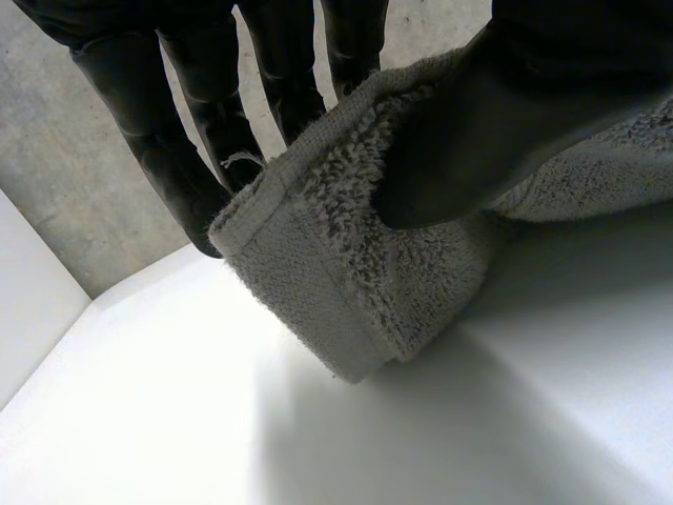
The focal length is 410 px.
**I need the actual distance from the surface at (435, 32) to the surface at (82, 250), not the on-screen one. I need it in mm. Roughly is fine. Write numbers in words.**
Six hundred seventy-two millimetres

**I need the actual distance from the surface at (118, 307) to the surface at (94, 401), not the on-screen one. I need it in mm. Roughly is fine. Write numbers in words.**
Two hundred forty-two millimetres

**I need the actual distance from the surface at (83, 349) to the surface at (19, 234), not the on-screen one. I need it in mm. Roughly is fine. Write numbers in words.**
Two hundred sixty-two millimetres

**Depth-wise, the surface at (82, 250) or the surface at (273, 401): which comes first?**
The surface at (273, 401)

